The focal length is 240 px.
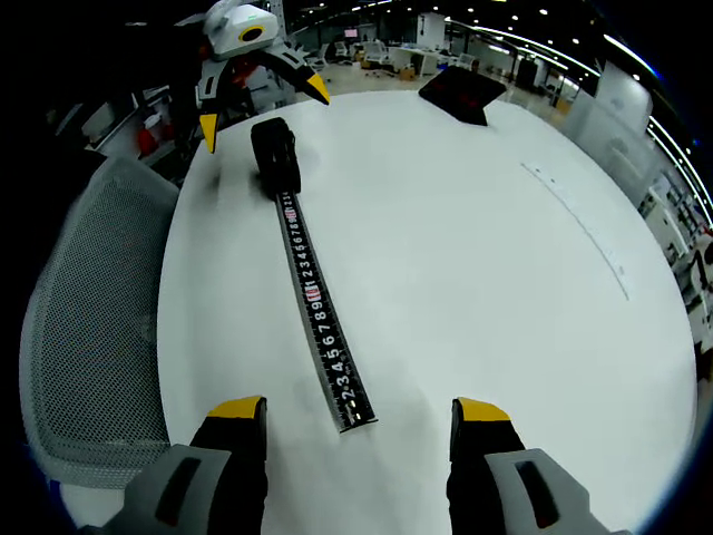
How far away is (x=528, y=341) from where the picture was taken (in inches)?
6.46

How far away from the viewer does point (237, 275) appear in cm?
20.2

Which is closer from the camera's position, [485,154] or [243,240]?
[243,240]

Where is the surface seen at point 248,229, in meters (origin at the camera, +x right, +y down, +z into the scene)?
(-0.118, -0.059, 0.231)

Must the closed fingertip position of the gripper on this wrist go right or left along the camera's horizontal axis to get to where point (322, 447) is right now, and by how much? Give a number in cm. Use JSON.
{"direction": "left", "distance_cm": 2.9}

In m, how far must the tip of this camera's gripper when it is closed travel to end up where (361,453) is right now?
0.053

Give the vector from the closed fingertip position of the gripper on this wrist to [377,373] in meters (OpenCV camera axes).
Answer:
(0.009, 0.002, 0.033)

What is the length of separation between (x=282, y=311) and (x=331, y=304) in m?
0.044

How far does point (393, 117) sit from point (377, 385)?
0.452m

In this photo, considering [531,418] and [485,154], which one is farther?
[485,154]

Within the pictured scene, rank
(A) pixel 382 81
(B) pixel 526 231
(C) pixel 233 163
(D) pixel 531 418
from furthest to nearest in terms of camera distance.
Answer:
(A) pixel 382 81
(C) pixel 233 163
(B) pixel 526 231
(D) pixel 531 418

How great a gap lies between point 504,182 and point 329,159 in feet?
0.829

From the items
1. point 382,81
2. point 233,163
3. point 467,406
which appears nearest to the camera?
point 467,406

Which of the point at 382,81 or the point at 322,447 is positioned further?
the point at 382,81

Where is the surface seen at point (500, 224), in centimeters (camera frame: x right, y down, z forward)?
(16.3, -6.8, 23.0)

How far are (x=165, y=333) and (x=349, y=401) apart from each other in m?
0.189

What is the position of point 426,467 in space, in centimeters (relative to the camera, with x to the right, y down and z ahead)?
(4.7, 12.8, 12.3)

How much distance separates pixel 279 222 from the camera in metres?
0.233

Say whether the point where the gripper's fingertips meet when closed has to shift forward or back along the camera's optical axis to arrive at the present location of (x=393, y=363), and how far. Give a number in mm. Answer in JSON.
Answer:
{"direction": "forward", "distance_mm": 37}

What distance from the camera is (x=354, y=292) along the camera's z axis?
191 millimetres

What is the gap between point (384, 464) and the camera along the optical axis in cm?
12.6

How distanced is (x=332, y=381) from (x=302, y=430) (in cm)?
4.6

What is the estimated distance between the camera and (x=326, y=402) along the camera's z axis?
0.488ft

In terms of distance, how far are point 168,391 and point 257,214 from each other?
8.19 inches

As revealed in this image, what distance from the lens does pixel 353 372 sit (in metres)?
0.146

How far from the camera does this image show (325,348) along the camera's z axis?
6.06 inches

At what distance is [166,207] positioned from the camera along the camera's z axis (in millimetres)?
289
